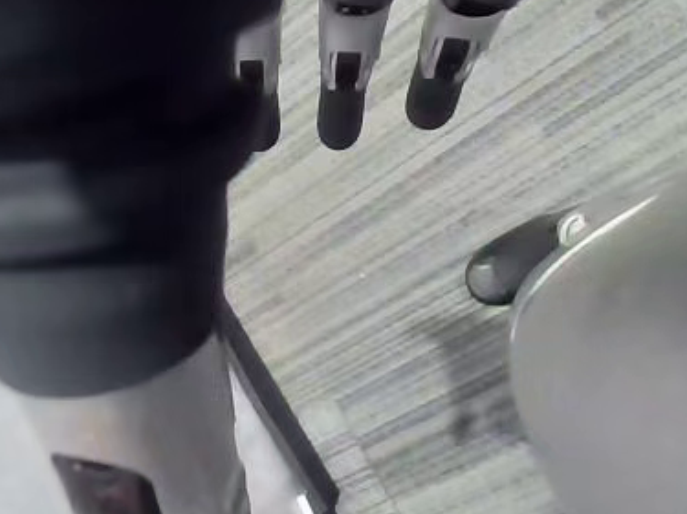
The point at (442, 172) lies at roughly 63 cm from the camera.
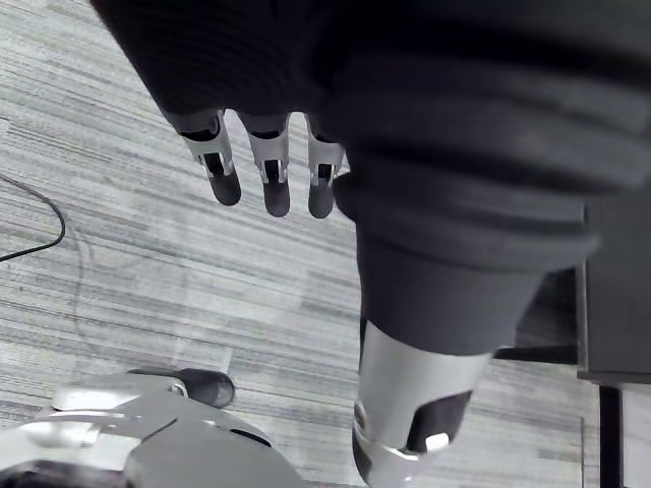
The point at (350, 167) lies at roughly 7 cm from the camera.
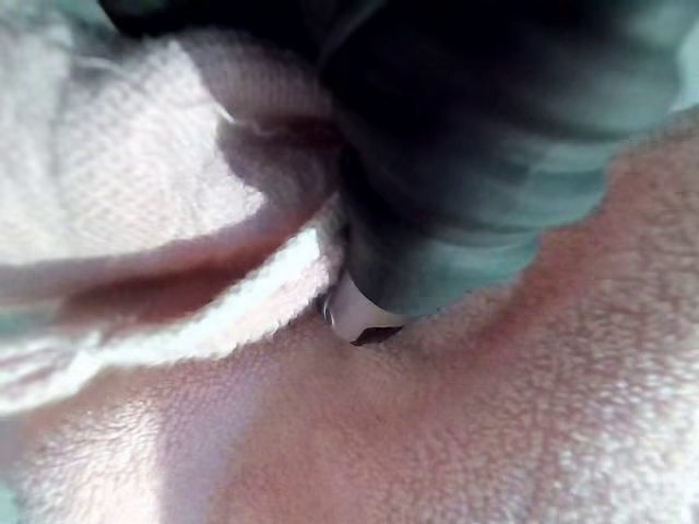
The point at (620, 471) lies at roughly 8 cm from the camera.
